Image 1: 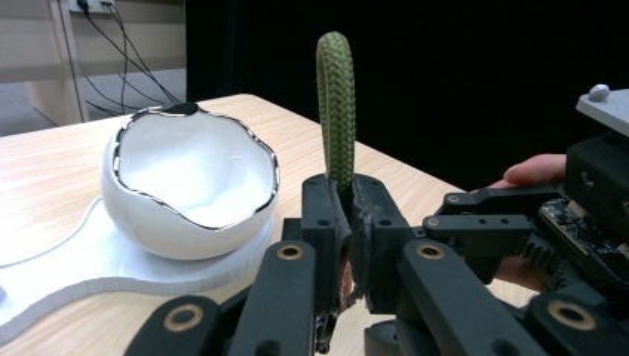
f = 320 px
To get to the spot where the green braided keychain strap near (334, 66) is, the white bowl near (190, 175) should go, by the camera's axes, 12.1 centimetres to the right, 3.0 centimetres up and 20.7 centimetres back.
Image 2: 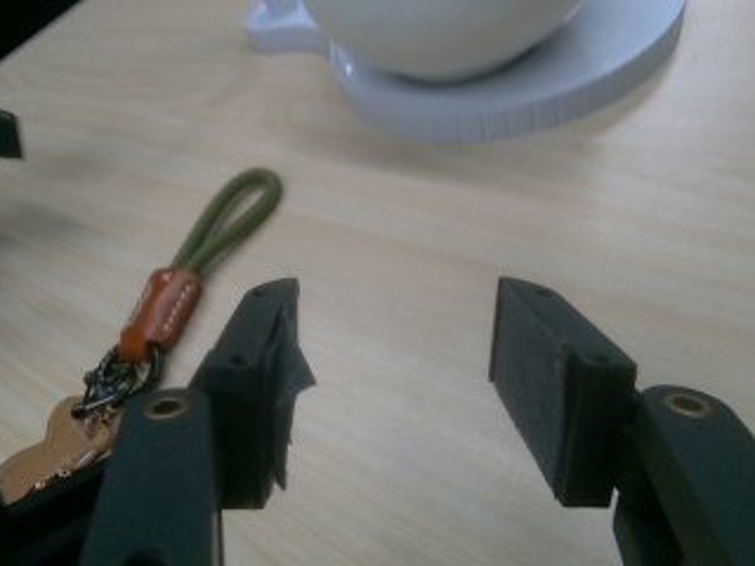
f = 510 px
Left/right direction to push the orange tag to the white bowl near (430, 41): right.
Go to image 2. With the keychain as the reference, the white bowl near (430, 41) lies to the right in the picture.
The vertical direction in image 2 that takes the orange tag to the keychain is down.
